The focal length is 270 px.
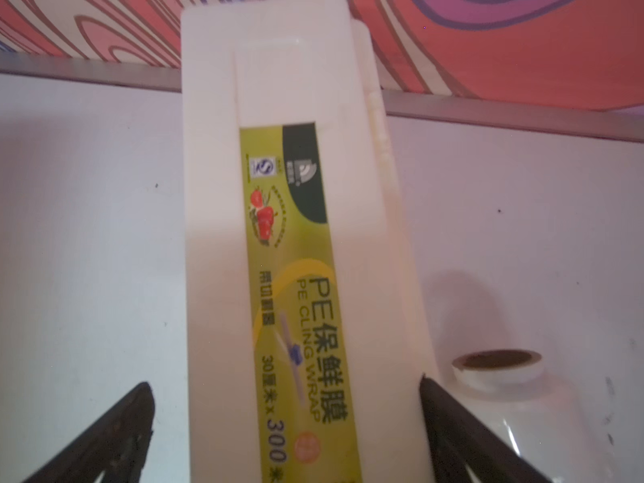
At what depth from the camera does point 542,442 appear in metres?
0.127

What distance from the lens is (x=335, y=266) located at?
0.311ft

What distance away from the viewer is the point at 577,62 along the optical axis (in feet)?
0.703

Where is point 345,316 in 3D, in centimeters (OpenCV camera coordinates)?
(0.7, 2.3, 9.2)

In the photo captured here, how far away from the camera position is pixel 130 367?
0.534ft

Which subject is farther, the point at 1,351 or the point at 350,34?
the point at 1,351

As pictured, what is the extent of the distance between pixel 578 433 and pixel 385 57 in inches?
9.21

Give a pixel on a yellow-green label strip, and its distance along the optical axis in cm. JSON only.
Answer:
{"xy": [289, 293], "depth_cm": 9.1}

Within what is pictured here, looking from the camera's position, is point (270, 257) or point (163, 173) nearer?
point (270, 257)

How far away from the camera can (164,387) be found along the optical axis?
0.162 m

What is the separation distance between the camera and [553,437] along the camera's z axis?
0.127 meters

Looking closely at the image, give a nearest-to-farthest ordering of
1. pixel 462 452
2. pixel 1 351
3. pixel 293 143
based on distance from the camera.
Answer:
pixel 462 452 → pixel 293 143 → pixel 1 351

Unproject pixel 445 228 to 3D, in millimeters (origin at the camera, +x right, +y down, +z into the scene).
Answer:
(86, -9, 205)

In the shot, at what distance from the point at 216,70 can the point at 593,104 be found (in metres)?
0.297

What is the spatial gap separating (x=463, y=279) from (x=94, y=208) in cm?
26.9

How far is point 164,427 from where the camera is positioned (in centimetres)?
15.8

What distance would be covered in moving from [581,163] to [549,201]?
4.0cm

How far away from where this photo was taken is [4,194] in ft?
0.585
